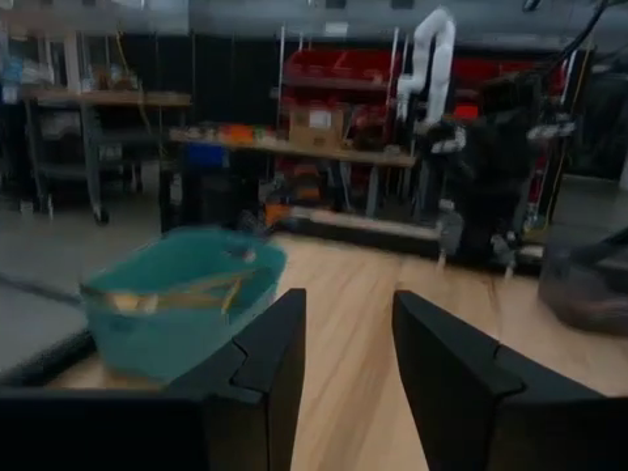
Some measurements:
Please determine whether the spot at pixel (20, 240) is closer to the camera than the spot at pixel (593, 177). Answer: Yes
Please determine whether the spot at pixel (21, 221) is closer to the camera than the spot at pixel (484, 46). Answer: Yes
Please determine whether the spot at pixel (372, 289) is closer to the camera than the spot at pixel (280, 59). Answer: Yes
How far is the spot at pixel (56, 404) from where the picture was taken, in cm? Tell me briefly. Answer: 3 cm.
